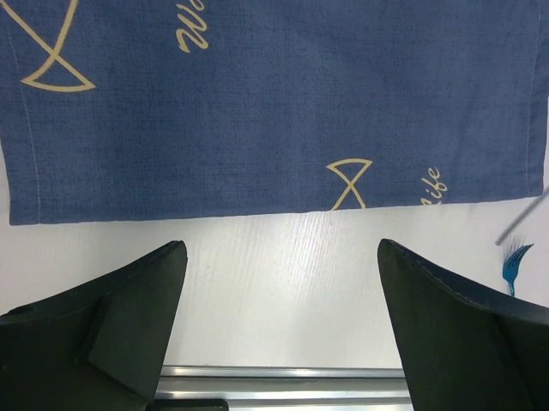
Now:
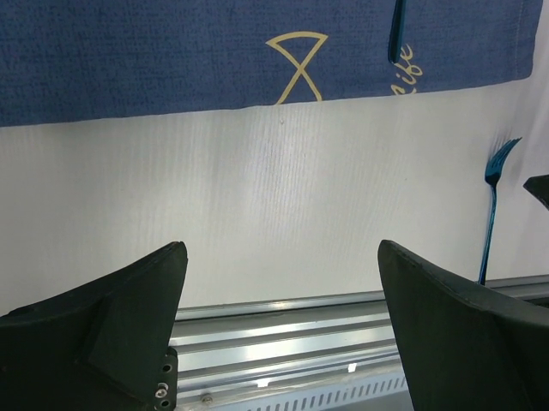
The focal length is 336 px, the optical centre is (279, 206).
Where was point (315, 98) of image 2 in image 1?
[360, 206]
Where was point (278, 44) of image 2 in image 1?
[335, 167]
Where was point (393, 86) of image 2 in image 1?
[422, 199]
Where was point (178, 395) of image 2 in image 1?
out of view
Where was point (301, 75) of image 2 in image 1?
[351, 190]
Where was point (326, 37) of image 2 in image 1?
[371, 162]
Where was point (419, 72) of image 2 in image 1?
[445, 188]
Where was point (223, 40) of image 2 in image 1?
[296, 165]
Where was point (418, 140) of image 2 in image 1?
[443, 240]
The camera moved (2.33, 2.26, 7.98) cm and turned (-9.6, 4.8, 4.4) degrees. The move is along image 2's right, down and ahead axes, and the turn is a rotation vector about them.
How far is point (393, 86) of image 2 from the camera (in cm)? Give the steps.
In image 1: (422, 199)
Lens distortion: small
Corrected for the turn = (422, 199) rotated by (9.6, -4.8, -4.4) degrees = (389, 133)
Shift in y = 133 - 86 = 47 px
Pixels from centre = 133 - 206 = -73 px
Depth = (focal length × move down - pixels from centre × move ahead) / shift = (336 × 2.26 - (-73) × 7.98) / 47 = (759.36 - (-582.54)) / 47 = 1341.9 / 47 = 28.6 cm
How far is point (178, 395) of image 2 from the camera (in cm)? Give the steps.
In image 1: out of view, so can't triangulate
Depth ≈ 31.5 cm
